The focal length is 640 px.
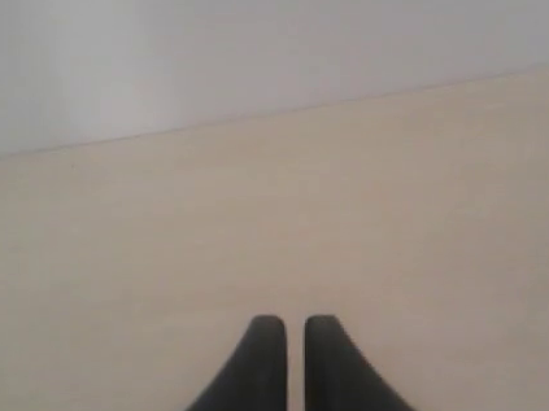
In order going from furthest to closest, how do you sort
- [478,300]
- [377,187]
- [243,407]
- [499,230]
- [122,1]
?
[122,1]
[377,187]
[499,230]
[478,300]
[243,407]

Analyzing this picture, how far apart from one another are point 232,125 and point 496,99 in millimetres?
265

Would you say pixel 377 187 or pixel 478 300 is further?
pixel 377 187

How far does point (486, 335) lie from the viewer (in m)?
0.360

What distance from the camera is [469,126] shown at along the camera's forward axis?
577mm

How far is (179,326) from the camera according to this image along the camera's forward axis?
16.35 inches

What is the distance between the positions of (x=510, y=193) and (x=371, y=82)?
0.741 feet

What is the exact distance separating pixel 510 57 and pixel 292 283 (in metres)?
0.366

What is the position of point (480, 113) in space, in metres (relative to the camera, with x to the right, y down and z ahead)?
(0.193, -0.086, 0.593)

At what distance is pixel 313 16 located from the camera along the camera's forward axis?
0.609 meters

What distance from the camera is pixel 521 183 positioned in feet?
1.585

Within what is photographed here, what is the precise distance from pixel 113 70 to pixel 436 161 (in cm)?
32.7

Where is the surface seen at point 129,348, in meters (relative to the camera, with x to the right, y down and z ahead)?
(-0.091, 0.090, 0.406)

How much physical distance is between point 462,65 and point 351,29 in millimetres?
122

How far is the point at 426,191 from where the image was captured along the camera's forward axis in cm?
49.9

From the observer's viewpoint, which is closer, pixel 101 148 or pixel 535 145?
pixel 535 145

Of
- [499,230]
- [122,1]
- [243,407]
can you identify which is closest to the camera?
[243,407]

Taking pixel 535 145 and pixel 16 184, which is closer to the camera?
pixel 535 145

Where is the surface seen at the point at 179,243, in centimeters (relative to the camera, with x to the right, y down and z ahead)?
(-7.3, 2.9, 49.8)

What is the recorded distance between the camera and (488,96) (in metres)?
0.622

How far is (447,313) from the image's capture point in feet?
1.248

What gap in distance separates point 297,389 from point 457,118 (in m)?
0.525

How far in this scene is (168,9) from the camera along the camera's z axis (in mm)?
605
